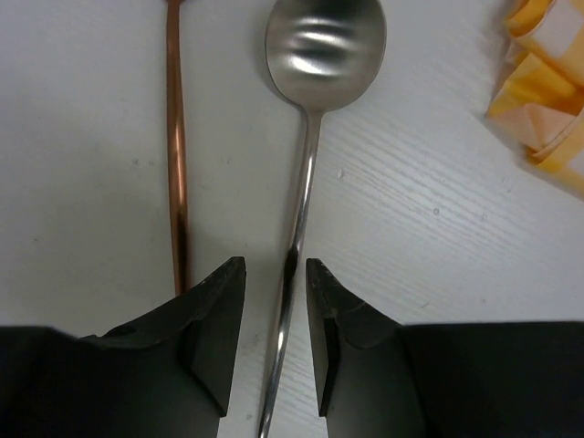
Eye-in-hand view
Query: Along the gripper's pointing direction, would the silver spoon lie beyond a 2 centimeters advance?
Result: yep
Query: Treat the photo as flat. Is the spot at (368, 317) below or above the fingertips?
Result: below
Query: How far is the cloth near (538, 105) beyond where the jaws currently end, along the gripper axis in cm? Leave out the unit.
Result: 4.8
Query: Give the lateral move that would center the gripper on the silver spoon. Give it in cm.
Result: 1.8 to the right
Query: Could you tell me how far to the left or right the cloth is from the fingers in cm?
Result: 10.7 to the right
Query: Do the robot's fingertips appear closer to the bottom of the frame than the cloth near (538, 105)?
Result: yep
